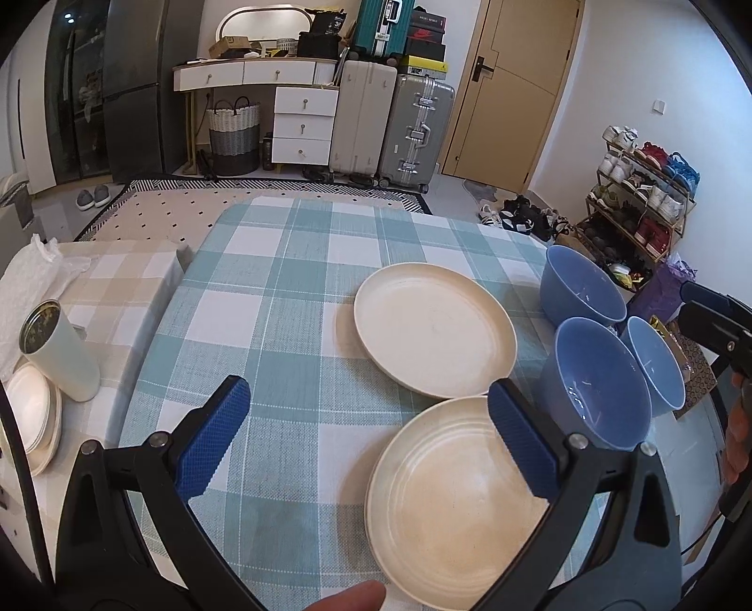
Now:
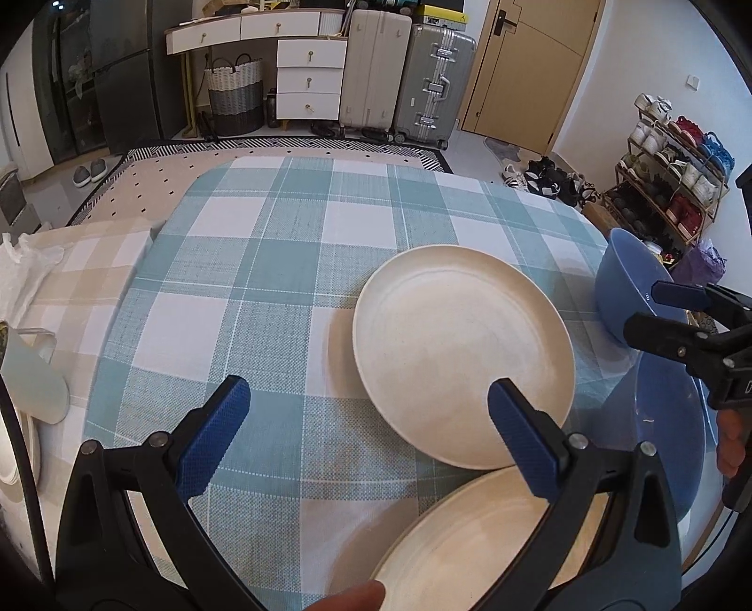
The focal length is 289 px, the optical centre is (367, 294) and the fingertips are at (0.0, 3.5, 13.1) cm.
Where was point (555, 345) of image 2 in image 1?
[502, 332]
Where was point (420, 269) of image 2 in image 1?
[400, 278]
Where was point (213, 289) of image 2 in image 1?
[250, 289]
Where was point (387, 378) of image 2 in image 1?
[379, 346]
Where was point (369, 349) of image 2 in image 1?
[366, 328]
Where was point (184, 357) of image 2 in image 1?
[230, 332]
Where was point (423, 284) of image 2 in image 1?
[402, 288]
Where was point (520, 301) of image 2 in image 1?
[474, 302]
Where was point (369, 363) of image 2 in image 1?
[365, 335]
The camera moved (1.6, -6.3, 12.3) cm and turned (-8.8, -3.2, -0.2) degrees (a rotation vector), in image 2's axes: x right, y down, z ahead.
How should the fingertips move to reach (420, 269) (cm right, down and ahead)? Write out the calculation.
Match in image 1: (400, 278)
Lens distortion: small
Without the rotation = (400, 278) rotated by (8.8, 3.2, 0.2) degrees = (418, 233)
Shift in y = 233 - 269 = -36 px
Pixels from centre = 233 - 294 = -61 px
Depth = (focal length · move down - pixels from centre · move ahead) / shift = (289 · (-6.3) - (-61) · 12.3) / (-36) = (-1820.7 - (-750.3)) / (-36) = -1070.4 / (-36) = 29.7 cm
Right of the camera = (x - centre x) · depth / focal length = (420 - 367) · 29.7 / 289 = 5.4 cm
Down from the camera = (y - centre y) · depth / focal length = (269 - 294) · 29.7 / 289 = -2.6 cm
Offset = (right, down, depth) - fingertips = (5.4, -2.6, 29.7) - (0.0, 3.5, 13.1) = (5.4, -6.1, 16.6) cm
Between the fingers? no
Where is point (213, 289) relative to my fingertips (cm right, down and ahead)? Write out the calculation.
Match in image 1: (250, 289)
Lens distortion: too large to triangulate
Depth by eye ≈ 27.5 cm
Right of the camera ≈ -16.3 cm
Down from the camera ≈ -0.6 cm
Offset = (right, down, depth) - fingertips = (-16.3, -0.6, 27.5) - (0.0, 3.5, 13.1) = (-16.3, -4.1, 14.4) cm
Between the fingers? no
